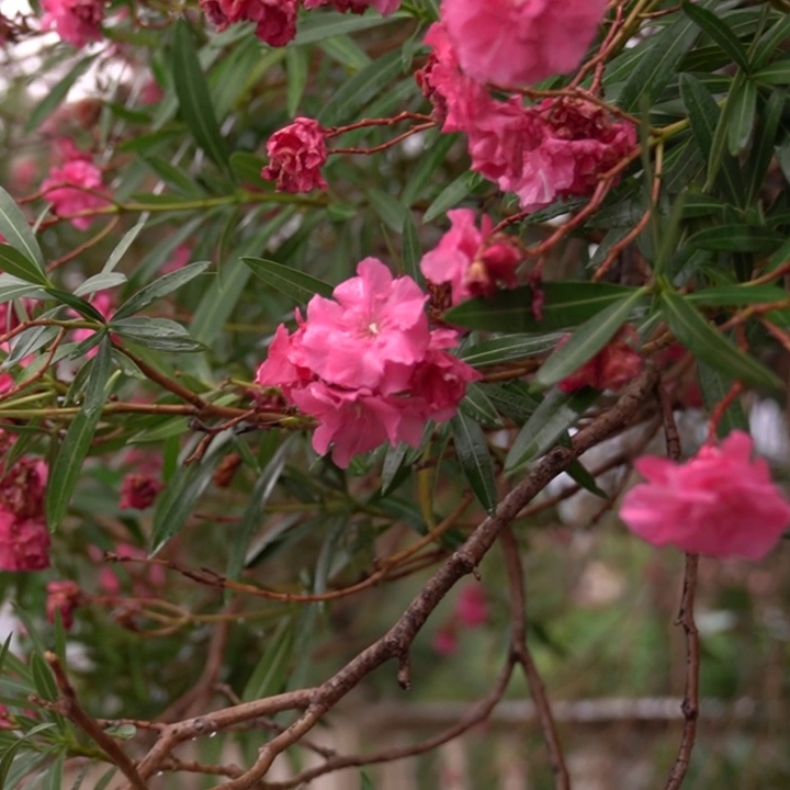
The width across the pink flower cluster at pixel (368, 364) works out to 0.116 m.
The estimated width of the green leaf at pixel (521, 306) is 0.022 m.
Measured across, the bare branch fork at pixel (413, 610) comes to 0.012 m.
